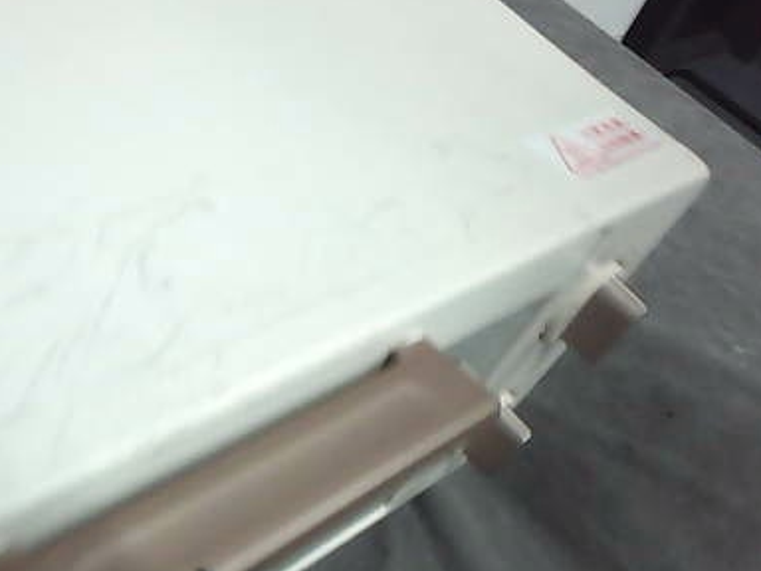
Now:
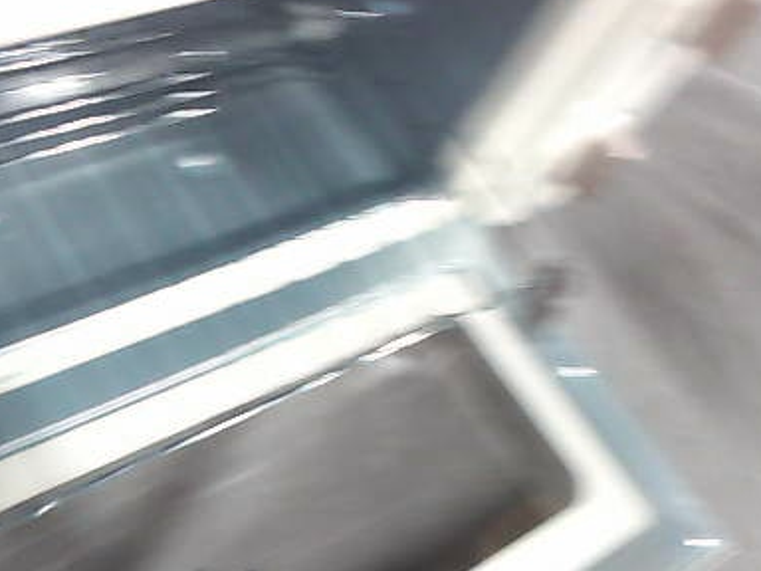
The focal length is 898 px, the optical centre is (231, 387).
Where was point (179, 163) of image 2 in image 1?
hidden
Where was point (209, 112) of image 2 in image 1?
hidden
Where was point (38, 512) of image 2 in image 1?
out of view
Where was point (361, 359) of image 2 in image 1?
out of view
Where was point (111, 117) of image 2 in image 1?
hidden
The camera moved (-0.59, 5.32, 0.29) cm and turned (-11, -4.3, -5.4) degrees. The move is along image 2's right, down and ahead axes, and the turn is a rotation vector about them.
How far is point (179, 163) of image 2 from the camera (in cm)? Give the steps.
In image 1: hidden, so can't triangulate
Depth ≈ 38.4 cm
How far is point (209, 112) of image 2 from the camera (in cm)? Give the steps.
In image 1: hidden, so can't triangulate
Depth ≈ 40.2 cm
